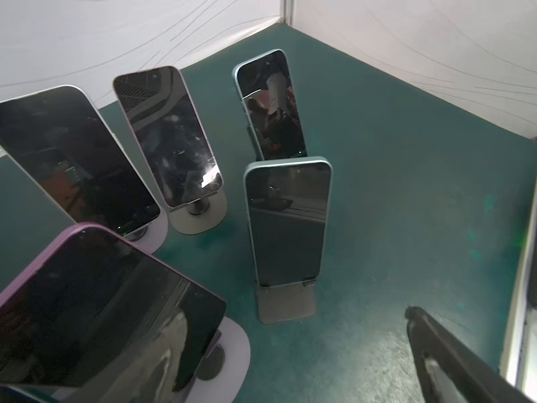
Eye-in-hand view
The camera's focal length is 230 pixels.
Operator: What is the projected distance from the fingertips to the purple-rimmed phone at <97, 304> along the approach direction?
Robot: 2.5 centimetres.
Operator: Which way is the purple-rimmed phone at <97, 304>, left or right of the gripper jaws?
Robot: Left.
